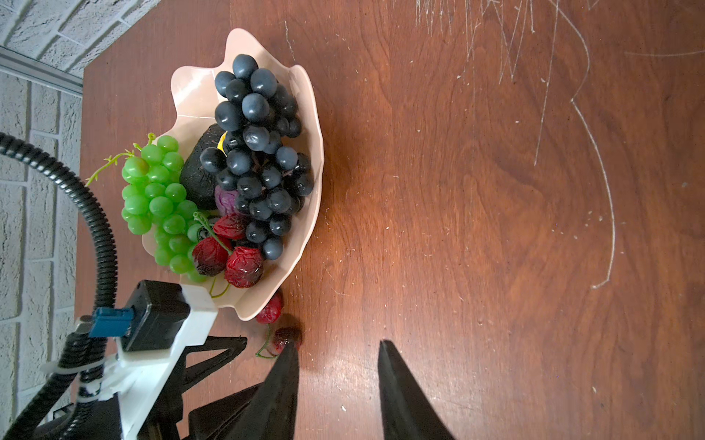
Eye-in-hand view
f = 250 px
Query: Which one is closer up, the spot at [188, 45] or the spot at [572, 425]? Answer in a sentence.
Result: Between the spot at [188, 45] and the spot at [572, 425], the one that comes first in depth is the spot at [572, 425].
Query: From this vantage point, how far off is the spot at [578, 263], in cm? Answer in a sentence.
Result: From where the picture was taken, the spot at [578, 263] is about 15.8 cm away.
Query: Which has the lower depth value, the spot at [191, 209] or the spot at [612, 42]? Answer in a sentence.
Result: In the comparison between the spot at [191, 209] and the spot at [612, 42], the closer to the camera is the spot at [612, 42].
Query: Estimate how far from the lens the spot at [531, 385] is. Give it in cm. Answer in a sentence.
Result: Along the camera's viewing axis, the spot at [531, 385] is 16.6 cm out.
